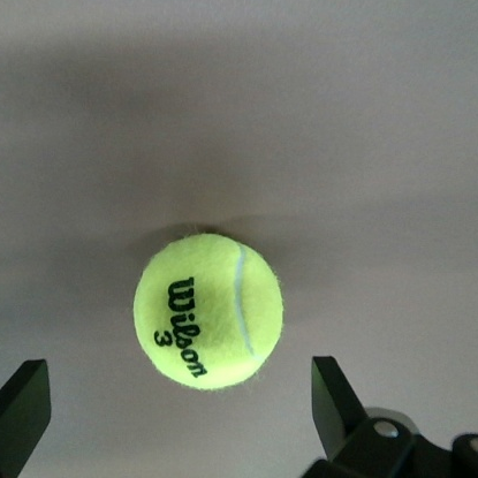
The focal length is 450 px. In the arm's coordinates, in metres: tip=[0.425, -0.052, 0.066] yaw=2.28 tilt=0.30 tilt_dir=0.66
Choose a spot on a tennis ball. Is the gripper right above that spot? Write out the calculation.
Tennis ball: at (209, 308)
Spot straight below the gripper: (182, 347)
Error right in the image: about 0.011 m
Error up in the image: about 0.014 m
Image right, in the arm's axes = (cos(yaw), sin(yaw)) = (cos(2.28), sin(2.28)) = (-0.651, 0.759)
Image up, in the arm's axes = (-sin(yaw), cos(yaw)) = (-0.759, -0.651)
Move = error right * image right + error up * image up = 0.011 * (-0.651, 0.759) + 0.014 * (-0.759, -0.651) = (-0.018, -0.001) m
Target = tip + move = (0.425, -0.052) + (-0.018, -0.001) = (0.407, -0.053) m
Length of the move = sqrt((-0.018)^2 + (-0.001)^2) = 0.018 m
Lined up (within 0.02 m)? 0.018 < 0.02, so yes
